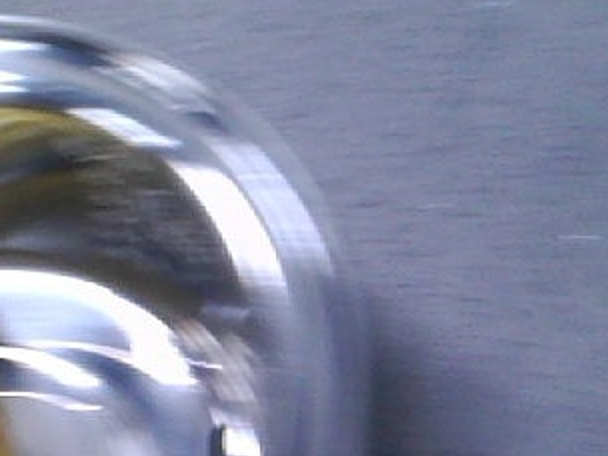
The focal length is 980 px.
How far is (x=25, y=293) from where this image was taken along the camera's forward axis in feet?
0.999

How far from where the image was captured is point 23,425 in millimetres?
298

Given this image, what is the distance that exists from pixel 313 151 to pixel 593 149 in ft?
0.355

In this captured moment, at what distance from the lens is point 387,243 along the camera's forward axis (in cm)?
38.1

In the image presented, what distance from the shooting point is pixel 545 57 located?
1.431 feet

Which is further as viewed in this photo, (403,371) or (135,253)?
(403,371)

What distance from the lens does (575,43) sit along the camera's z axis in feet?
1.445

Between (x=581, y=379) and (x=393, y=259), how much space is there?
0.078m

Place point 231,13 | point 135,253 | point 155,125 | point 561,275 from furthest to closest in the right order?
point 231,13 → point 561,275 → point 135,253 → point 155,125

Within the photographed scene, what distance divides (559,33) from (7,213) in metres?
0.261

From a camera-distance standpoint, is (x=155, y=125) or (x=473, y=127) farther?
(x=473, y=127)

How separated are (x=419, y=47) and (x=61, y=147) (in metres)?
0.219

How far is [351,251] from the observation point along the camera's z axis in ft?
1.245

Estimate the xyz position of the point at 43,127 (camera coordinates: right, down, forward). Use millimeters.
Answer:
(-71, -28, 263)

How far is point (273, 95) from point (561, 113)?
11.7 cm

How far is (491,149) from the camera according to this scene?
407 millimetres

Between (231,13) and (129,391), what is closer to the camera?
(129,391)

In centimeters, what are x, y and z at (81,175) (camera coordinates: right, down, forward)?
(-6.2, -1.5, 27.2)

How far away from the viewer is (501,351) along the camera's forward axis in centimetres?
35.2

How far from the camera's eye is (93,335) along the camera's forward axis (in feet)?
0.983

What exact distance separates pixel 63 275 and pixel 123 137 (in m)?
0.073

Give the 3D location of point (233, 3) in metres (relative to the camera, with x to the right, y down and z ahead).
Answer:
(-0.034, -0.105, 0.466)

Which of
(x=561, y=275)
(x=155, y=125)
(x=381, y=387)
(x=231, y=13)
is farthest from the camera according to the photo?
(x=231, y=13)
